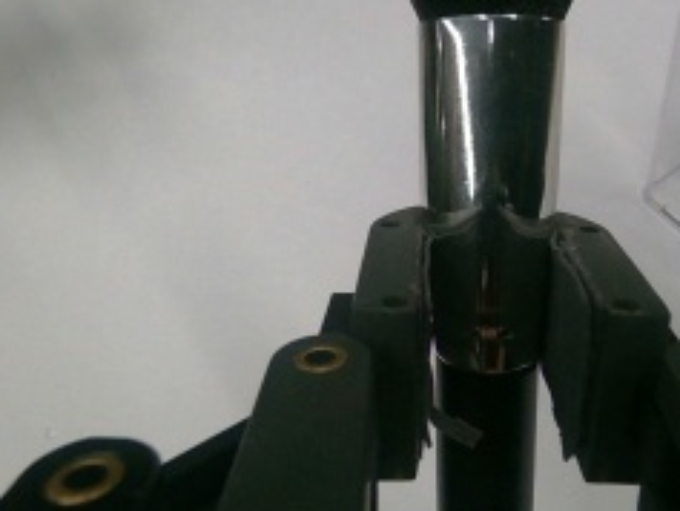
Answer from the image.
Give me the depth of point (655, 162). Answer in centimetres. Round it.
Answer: Along the camera's viewing axis, point (655, 162) is 22 cm out.
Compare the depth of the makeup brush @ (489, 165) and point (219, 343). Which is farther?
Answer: Of the makeup brush @ (489, 165) and point (219, 343), the more remote from the camera is point (219, 343).
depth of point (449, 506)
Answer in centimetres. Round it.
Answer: In camera coordinates, point (449, 506) has a depth of 9 cm.
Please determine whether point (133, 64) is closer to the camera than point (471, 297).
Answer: no
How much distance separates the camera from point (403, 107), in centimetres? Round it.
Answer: From the viewpoint of this photo, point (403, 107) is 30 cm away.
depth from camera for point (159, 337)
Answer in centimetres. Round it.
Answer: The estimated depth of point (159, 337) from the camera is 27 cm.
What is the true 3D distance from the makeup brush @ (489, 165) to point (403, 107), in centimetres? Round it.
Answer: The estimated distance from point (403, 107) to the makeup brush @ (489, 165) is 23 cm.
